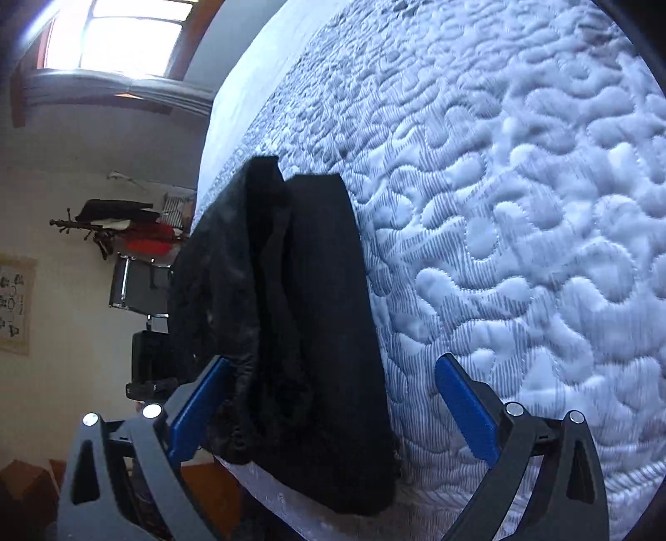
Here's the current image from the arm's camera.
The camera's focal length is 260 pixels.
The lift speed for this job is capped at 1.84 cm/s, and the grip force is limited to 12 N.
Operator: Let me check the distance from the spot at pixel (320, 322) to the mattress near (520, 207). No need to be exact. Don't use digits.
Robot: one hundred fourteen millimetres
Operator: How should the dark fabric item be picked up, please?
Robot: Gently pinch a raised fold of the cloth and lift slowly so that it doesn't snag on anything.
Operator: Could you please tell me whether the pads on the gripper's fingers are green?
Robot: They are actually blue rather than green.
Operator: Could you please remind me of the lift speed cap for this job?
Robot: The lift speed is capped at 1.84 cm/s.
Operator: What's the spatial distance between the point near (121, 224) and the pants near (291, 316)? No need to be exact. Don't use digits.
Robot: two thousand two hundred fifty-nine millimetres
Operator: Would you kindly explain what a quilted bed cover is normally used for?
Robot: It is normally used to cover a bed, adding comfort and protecting what lies beneath.
